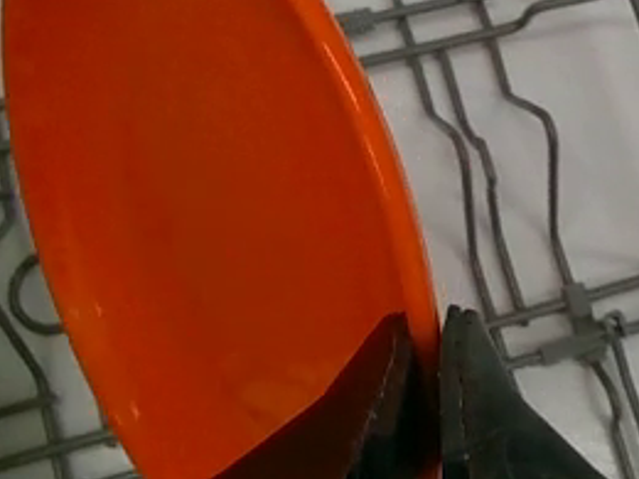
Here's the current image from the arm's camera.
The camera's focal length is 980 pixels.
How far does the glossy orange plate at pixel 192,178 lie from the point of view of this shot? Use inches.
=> 8.1 in
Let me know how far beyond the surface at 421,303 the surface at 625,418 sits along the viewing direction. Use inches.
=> 7.1 in
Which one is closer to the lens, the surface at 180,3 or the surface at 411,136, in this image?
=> the surface at 180,3
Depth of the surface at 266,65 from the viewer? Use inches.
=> 6.8 in
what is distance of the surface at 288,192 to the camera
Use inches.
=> 7.2 in
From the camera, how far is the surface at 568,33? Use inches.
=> 13.6 in
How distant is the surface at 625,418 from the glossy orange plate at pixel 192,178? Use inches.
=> 7.2 in
